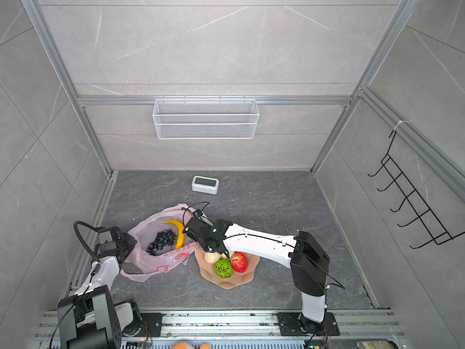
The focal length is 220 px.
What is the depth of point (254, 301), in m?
0.800
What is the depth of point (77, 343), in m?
0.404
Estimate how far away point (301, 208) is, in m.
1.075
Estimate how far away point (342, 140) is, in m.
1.053
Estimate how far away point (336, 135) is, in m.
1.058
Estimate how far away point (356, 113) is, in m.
0.955
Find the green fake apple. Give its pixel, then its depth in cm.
(224, 268), 80.7 cm
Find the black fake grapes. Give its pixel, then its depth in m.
(164, 238), 0.906 m
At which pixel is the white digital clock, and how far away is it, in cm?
(200, 184), 110.8 cm
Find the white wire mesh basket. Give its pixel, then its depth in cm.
(186, 121), 102.6 cm
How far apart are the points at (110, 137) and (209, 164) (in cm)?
54.3
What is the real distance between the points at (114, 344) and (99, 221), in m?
0.727
